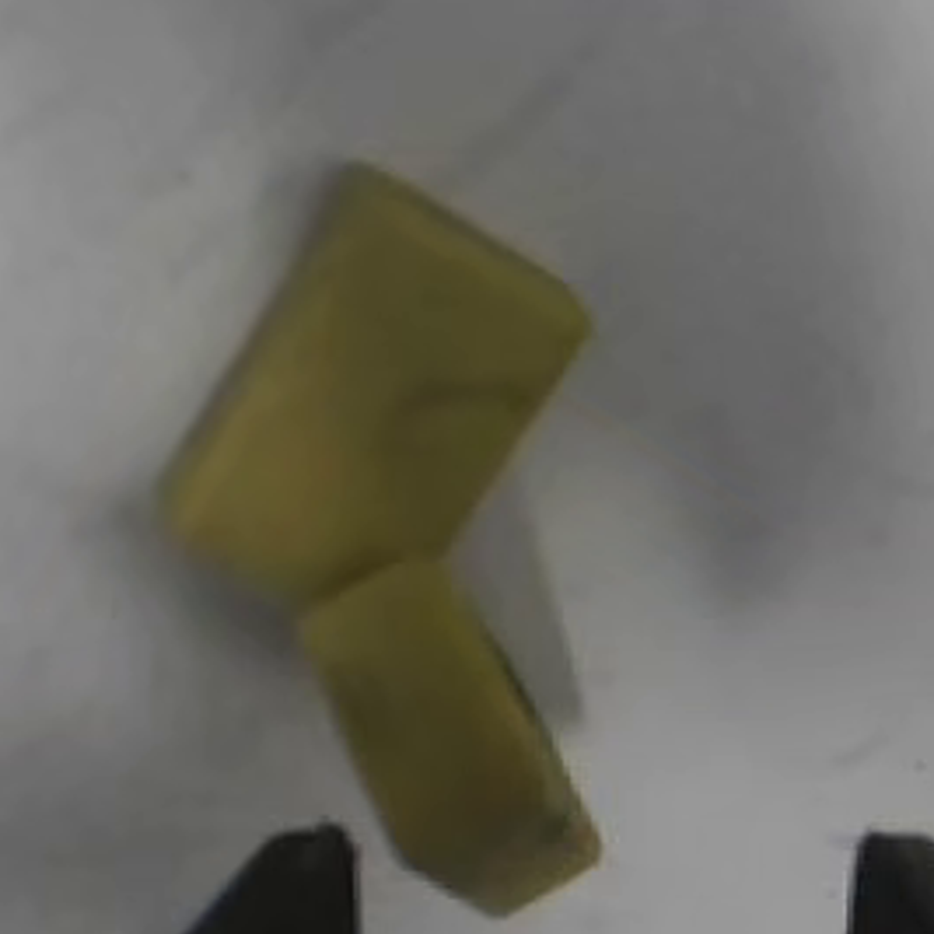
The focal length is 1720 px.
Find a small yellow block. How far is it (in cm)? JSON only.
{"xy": [449, 746], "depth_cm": 12.8}
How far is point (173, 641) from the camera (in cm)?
14.6
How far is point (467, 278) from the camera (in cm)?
12.8
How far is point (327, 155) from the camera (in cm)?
13.3
